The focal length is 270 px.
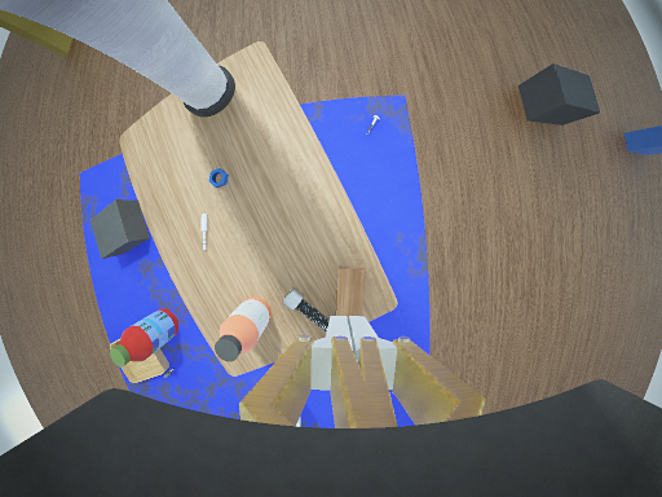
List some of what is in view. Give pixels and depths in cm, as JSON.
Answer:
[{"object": "bottle", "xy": [242, 329], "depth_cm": 30.8}, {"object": "plug", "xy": [204, 229], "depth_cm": 38.6}, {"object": "block", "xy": [351, 290], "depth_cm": 37.3}, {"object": "nut", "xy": [213, 177], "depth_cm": 37.8}, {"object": "box", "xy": [119, 228], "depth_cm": 33.4}, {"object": "bolt", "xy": [303, 307], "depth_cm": 38.6}]

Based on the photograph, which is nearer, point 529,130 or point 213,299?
point 213,299

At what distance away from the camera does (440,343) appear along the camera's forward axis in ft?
4.64

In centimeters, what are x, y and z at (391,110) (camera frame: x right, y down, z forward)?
(9.1, -20.8, 37.0)

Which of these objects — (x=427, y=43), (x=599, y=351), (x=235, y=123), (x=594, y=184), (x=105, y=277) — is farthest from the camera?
(x=599, y=351)

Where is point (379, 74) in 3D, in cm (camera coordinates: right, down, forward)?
(25.7, -92.1, 122.7)

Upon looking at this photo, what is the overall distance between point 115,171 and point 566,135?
2.25 metres

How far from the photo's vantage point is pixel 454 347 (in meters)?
1.42

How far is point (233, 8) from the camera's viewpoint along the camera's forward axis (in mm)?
1160

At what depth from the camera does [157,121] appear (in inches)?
14.61

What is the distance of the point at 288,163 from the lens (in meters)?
0.38

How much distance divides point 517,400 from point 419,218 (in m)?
2.05

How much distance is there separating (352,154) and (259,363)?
0.37 metres

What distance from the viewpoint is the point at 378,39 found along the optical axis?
1195 millimetres

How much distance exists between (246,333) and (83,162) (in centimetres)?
203.5

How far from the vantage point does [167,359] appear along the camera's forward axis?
42.8 cm

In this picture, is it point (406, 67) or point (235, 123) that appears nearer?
point (235, 123)

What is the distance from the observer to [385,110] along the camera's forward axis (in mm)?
370
